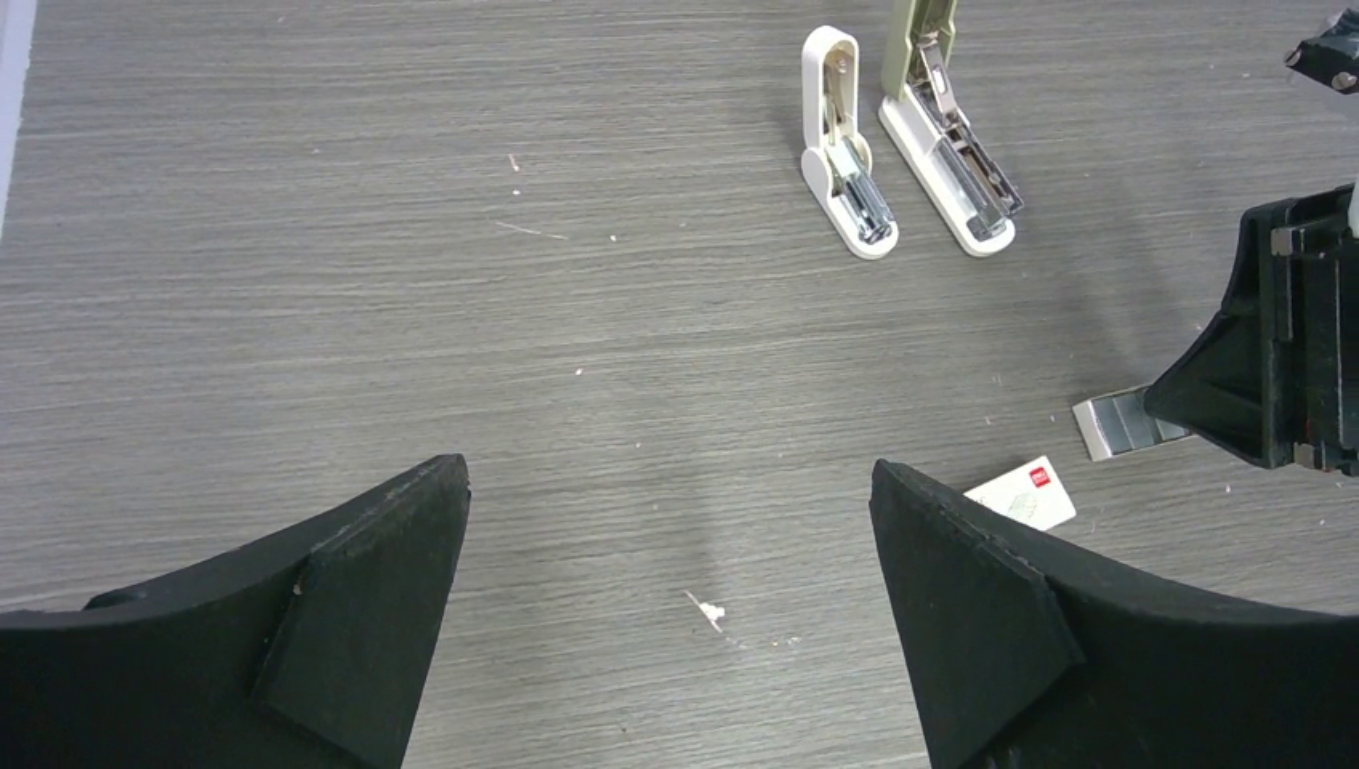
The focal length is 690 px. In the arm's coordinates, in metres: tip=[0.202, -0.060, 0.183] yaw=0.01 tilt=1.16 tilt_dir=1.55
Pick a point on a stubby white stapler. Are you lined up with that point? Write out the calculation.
Stubby white stapler: at (975, 196)
Going straight down, the gripper lands at: (640, 535)
Offset right in the picture ≈ 0.171 m
Offset up in the picture ≈ 0.171 m
Picture right, in the arm's axes = (cos(yaw), sin(yaw)) = (cos(0.01), sin(0.01)) = (1.000, 0.010)
Picture up, in the arm's axes = (-sin(yaw), cos(yaw)) = (-0.010, 1.000)
Move = offset right * picture right + offset up * picture up = 0.171 * (1.000, 0.010) + 0.171 * (-0.010, 1.000) = (0.169, 0.173) m
New position = tip + move = (0.202, -0.060) + (0.169, 0.173) = (0.371, 0.113) m
Length of the move = sqrt(0.169^2 + 0.173^2) = 0.242 m
Lined up (within 0.02 m)? 0.242 >= 0.02, so no
